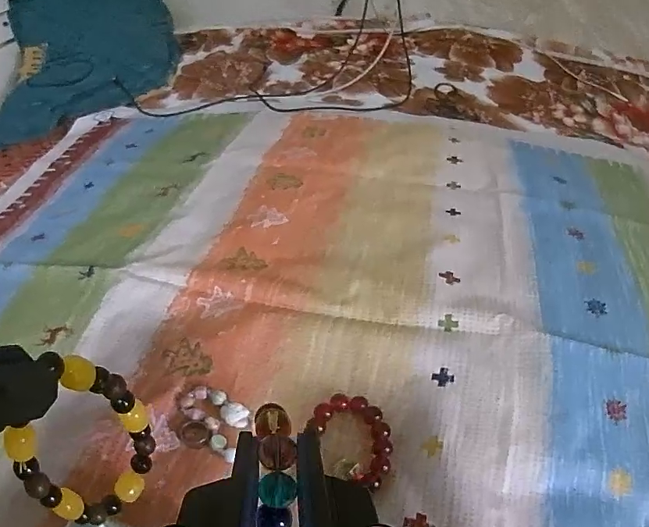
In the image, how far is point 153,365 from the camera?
34.6 cm

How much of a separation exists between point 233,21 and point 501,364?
100.0 centimetres

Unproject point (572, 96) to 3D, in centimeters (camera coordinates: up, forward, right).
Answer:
(31.0, 74.2, 44.2)

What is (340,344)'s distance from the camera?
0.359 meters

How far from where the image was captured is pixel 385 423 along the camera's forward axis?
1.003 ft

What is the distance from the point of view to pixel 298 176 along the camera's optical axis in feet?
1.833

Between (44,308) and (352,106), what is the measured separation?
0.533 m

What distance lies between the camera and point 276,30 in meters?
0.971

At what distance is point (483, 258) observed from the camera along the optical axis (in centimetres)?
43.6

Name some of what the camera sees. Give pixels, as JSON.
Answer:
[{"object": "multicoloured bracelet", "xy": [275, 496]}]

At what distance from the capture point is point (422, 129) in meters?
0.660

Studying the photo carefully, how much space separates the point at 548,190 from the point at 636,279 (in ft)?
0.544

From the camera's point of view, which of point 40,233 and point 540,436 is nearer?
point 540,436

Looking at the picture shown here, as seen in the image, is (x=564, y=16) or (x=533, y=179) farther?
(x=564, y=16)

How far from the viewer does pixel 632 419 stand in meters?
0.293

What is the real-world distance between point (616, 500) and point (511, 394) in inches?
4.34

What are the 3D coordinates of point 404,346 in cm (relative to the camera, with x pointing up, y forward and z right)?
(-6.1, 35.5, 6.1)

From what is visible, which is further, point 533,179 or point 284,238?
point 533,179
